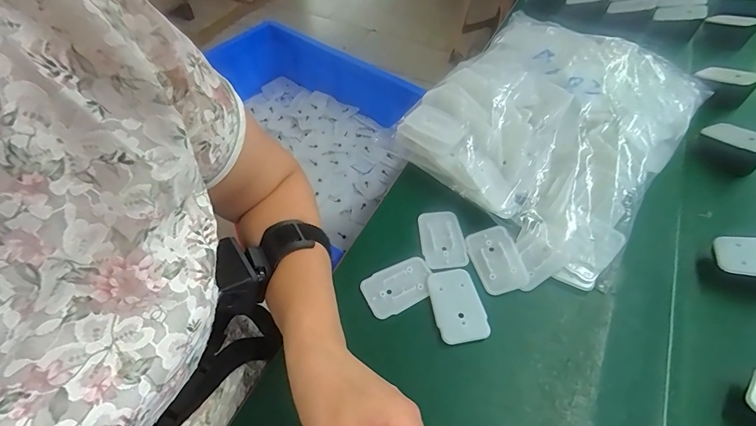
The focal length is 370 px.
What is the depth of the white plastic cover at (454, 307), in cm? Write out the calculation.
Edges: (449, 270), (467, 342)
True size ≈ 6.8 cm
Apparent size = √((467 − 449)² + (342 − 270)²) = 74 px
Depth = focal length × true size / apparent size = 370 × 6.8 / 74 = 34.0 cm
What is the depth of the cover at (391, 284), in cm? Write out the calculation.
Edges: (367, 302), (431, 271)
True size ≈ 6.9 cm
Apparent size = √((431 − 367)² + (302 − 271)²) = 71 px
Depth = focal length × true size / apparent size = 370 × 6.9 / 71 = 36.0 cm
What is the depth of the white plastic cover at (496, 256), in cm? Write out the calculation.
Edges: (483, 230), (510, 291)
True size ≈ 6.6 cm
Apparent size = √((510 − 483)² + (291 − 230)²) = 67 px
Depth = focal length × true size / apparent size = 370 × 6.6 / 67 = 36.4 cm
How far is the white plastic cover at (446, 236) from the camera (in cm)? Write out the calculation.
Edges: (438, 211), (447, 268)
True size ≈ 6.0 cm
Apparent size = √((447 − 438)² + (268 − 211)²) = 58 px
Depth = focal length × true size / apparent size = 370 × 6.0 / 58 = 38.3 cm
